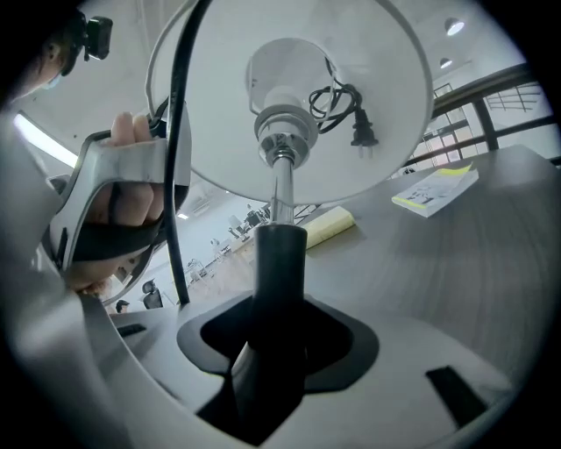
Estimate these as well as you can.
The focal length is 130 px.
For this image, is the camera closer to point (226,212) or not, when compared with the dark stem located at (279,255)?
Nope.
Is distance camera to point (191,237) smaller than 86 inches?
Nope.
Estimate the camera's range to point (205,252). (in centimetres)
Roughly 453.1 centimetres.
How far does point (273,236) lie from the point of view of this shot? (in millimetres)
Roughly 77 millimetres.
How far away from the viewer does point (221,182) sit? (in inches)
Roughly 5.7 inches.
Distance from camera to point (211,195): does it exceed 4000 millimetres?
Yep.
